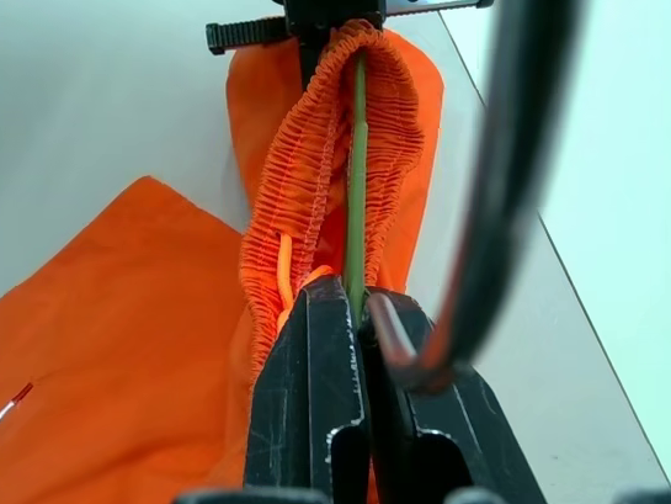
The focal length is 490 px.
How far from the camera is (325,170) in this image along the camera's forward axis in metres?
0.129

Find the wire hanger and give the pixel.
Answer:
(355, 180)

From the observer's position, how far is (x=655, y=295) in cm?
33.7

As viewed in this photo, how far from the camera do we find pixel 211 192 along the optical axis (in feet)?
1.017

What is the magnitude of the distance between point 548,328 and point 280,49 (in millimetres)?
238

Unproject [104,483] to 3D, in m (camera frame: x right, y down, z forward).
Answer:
(-0.117, 0.118, 0.237)

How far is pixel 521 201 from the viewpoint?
0.205ft

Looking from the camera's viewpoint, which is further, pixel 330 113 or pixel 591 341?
pixel 591 341

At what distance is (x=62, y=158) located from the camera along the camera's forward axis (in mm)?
296

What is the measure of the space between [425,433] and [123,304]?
0.261m

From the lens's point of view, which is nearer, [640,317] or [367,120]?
[367,120]

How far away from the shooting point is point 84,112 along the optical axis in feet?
0.989

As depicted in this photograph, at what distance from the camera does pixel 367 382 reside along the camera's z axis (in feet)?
0.248

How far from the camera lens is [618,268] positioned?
1.107 ft

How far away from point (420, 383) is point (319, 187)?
2.82 inches

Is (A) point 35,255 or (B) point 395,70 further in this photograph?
(A) point 35,255

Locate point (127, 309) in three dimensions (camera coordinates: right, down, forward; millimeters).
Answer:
(-123, 34, 282)

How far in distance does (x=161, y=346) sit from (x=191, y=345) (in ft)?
0.055
